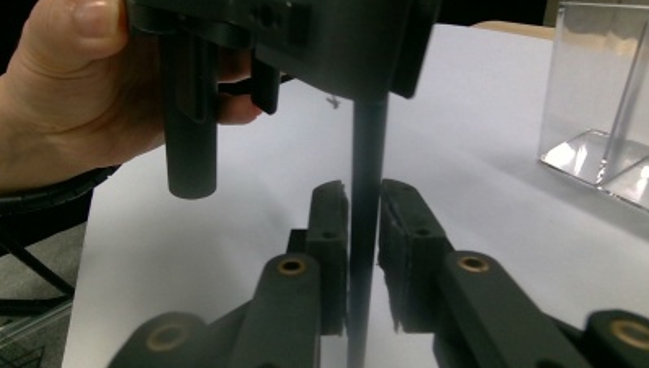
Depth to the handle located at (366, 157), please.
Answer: About 7.5 centimeters.
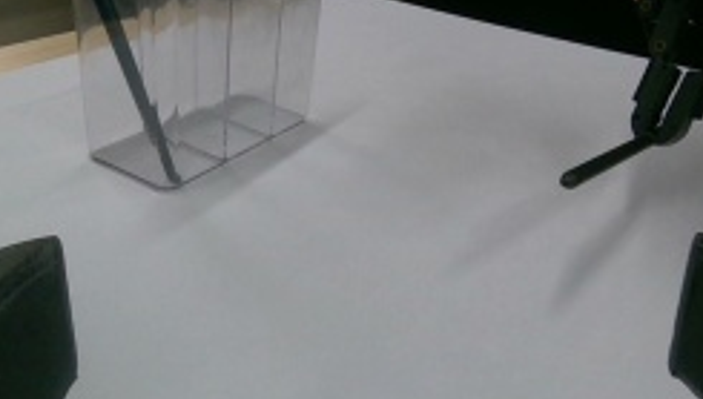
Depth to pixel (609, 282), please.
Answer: About 28.5 centimeters.
